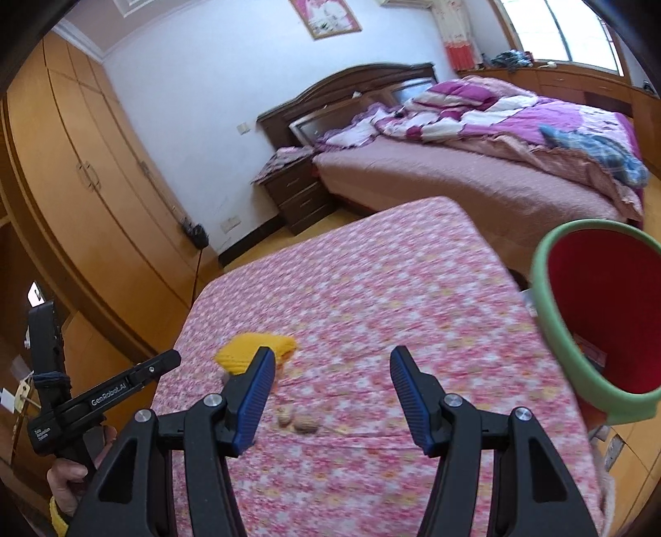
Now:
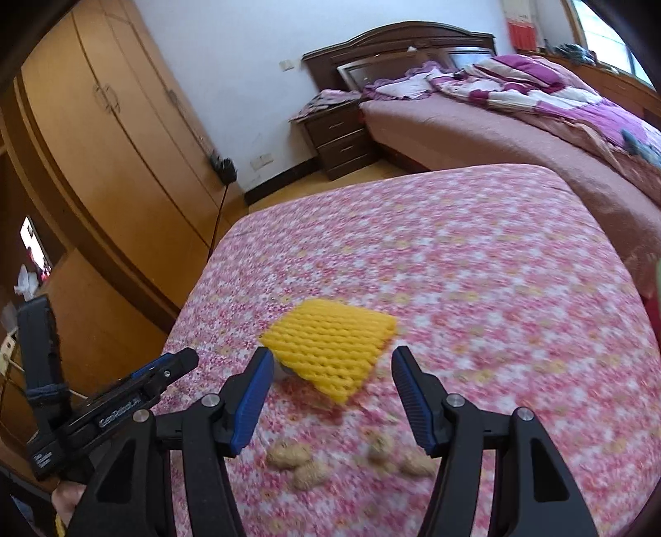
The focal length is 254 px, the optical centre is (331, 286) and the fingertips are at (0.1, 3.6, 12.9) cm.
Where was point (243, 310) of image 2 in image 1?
[211, 349]
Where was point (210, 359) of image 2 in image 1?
[190, 383]
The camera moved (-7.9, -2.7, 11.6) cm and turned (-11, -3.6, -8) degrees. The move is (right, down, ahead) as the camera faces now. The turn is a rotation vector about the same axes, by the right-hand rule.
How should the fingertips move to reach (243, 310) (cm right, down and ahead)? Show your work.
Same point in image 1: (211, 349)
Lens distortion: too large to triangulate
Depth ≈ 28.0 cm
Right of the camera ≈ -10.1 cm
Down from the camera ≈ 2.8 cm
Offset = (right, down, depth) - fingertips = (-10.1, 2.8, 28.0) - (0.1, 3.6, 12.9) = (-10.2, -0.8, 15.1) cm
Between the fingers? no
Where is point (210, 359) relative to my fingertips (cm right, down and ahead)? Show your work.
Same point in image 1: (190, 383)
Lens distortion: too large to triangulate
Depth ≈ 24.9 cm
Right of the camera ≈ -13.3 cm
Down from the camera ≈ 7.9 cm
Offset = (right, down, depth) - fingertips = (-13.3, 7.9, 24.9) - (0.1, 3.6, 12.9) = (-13.4, 4.3, 12.0) cm
Between the fingers? no
